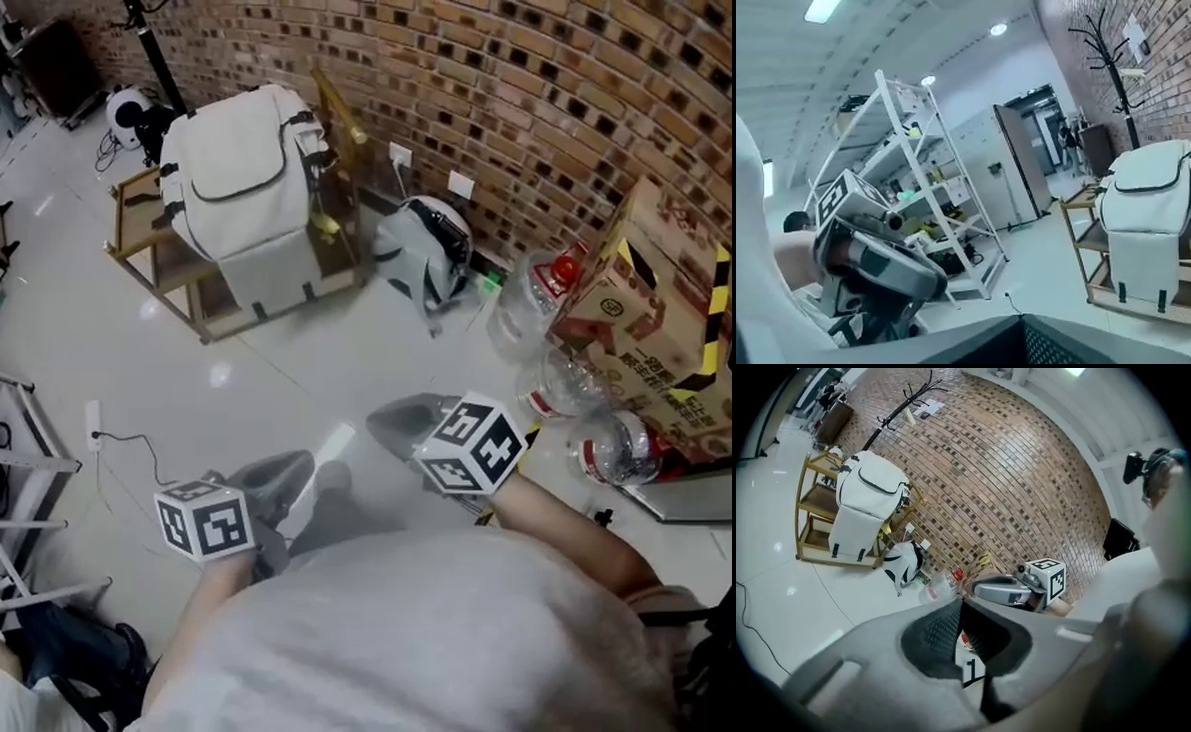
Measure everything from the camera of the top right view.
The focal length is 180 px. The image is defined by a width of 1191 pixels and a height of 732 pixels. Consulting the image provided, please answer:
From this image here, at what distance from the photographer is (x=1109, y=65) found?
91.5 centimetres

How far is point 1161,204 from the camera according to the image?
333 millimetres

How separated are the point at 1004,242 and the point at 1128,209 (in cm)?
208.2

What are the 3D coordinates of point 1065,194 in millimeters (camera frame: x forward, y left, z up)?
(3133, -1896, -184)

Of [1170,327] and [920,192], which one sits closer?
[1170,327]

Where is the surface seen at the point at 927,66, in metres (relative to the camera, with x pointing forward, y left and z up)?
(5.739, 1.251, 3.516)

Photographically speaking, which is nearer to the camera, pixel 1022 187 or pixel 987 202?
pixel 1022 187

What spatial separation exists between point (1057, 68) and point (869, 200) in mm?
6061

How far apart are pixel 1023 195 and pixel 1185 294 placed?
7.673ft

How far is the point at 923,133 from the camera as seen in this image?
1638 mm

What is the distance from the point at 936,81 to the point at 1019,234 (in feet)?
19.761

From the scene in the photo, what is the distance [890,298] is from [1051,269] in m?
1.507

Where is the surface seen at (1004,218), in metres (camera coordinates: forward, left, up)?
(2.873, -0.637, -0.567)

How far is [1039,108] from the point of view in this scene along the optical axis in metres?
5.152

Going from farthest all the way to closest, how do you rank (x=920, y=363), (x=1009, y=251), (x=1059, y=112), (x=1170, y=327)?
1. (x=1059, y=112)
2. (x=1009, y=251)
3. (x=1170, y=327)
4. (x=920, y=363)

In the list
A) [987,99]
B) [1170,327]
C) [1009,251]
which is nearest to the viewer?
[1170,327]

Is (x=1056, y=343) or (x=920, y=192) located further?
(x=920, y=192)

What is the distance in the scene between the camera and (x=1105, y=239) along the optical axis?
65.8cm

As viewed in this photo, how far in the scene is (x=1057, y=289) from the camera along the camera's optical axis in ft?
3.391

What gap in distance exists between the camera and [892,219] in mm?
233

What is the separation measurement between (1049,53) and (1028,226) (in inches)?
199.86

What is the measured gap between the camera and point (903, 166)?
222.6 centimetres

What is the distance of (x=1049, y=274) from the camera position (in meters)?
1.237
